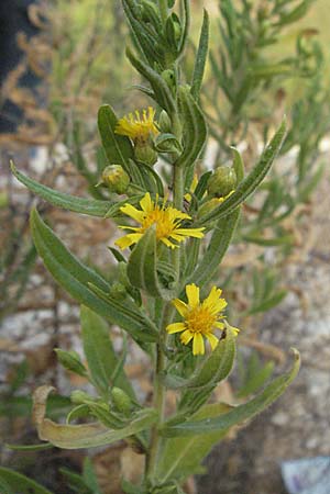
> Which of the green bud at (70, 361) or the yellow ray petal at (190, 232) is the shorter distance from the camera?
the yellow ray petal
